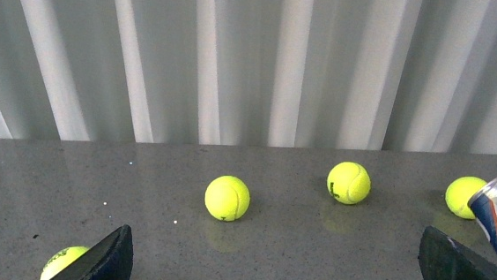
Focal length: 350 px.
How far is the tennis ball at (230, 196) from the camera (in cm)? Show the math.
Actual size ≈ 6.6 cm
Opposite edges: (207, 208), (247, 188)
Size in pixels = sqrt((247 - 207)^2 + (208 - 188)^2) = 45 px
Distance = focal length * actual size / size in pixels = 350 * 6.6 / 45 = 51.3 cm
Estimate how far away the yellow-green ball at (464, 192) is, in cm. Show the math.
Actual size ≈ 6.3 cm
Opposite edges: (457, 215), (469, 177)
Size in pixels = sqrt((469 - 457)^2 + (215 - 177)^2) = 40 px
Distance = focal length * actual size / size in pixels = 350 * 6.3 / 40 = 55.1 cm
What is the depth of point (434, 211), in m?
0.577
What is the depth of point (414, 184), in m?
0.652
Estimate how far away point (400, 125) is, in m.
0.743
